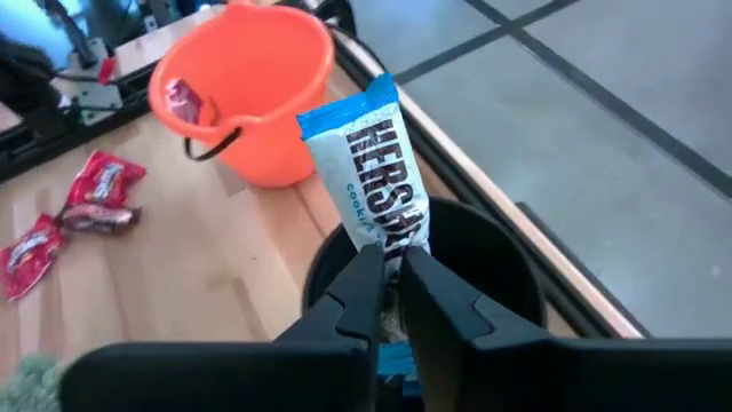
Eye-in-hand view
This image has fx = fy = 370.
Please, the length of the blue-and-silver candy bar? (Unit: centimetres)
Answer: around 4.3cm
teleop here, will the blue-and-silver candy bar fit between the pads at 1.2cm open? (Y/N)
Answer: N
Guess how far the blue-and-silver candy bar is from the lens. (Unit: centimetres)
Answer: around 9.9cm
